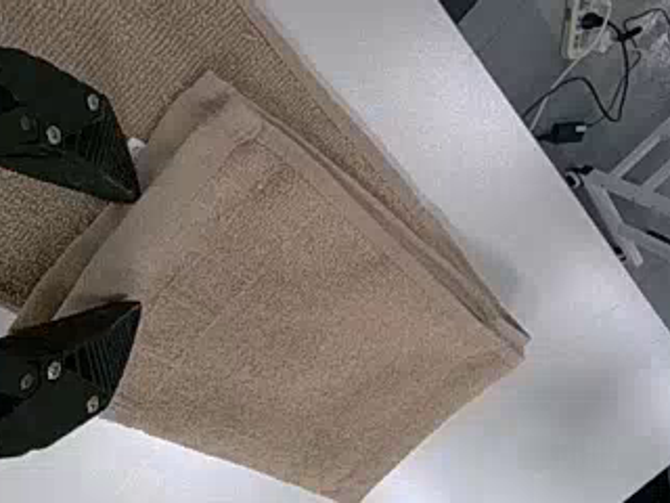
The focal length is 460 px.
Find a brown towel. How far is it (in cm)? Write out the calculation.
Position in the image: (323, 340)
Edges: (173, 439), (373, 199)
Size in pixels = √((373 - 173)² + (439 - 199)²) = 312 px
Real size ≈ 18.2 cm
Depth = focal length · real size / size in pixels = 460 · 18.2 / 312 = 26.8 cm
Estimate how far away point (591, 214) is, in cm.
146.6
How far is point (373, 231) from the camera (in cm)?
23.8
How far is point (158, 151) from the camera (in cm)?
19.2
